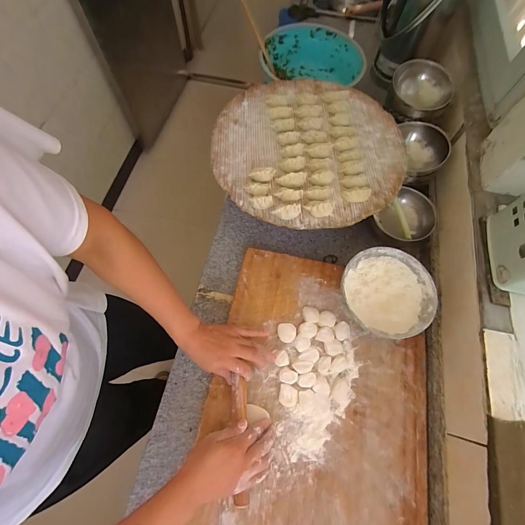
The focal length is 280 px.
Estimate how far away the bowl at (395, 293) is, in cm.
54.5
